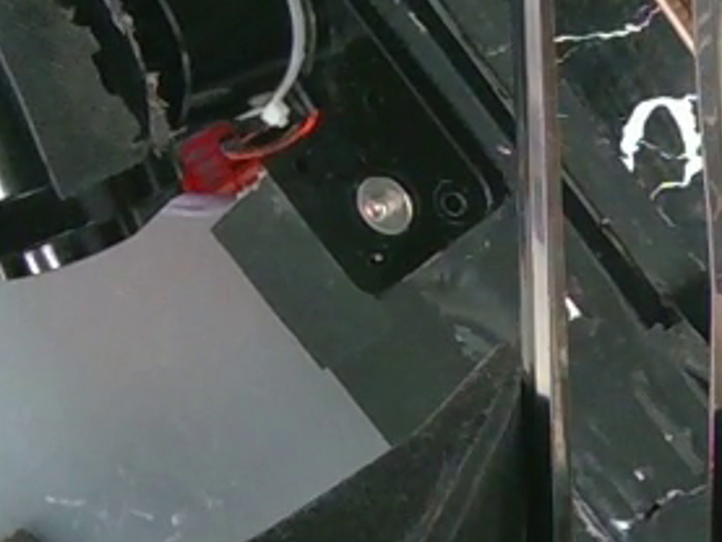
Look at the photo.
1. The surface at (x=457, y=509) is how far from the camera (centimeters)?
Roughly 9.1cm.
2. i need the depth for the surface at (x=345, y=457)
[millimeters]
Roughly 443mm.
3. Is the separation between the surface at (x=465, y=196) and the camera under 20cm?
No.
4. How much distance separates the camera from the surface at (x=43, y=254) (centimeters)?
Roughly 27.3cm.
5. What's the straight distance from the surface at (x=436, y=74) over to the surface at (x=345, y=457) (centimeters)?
Roughly 16.2cm.
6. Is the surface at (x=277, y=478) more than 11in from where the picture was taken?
Yes.
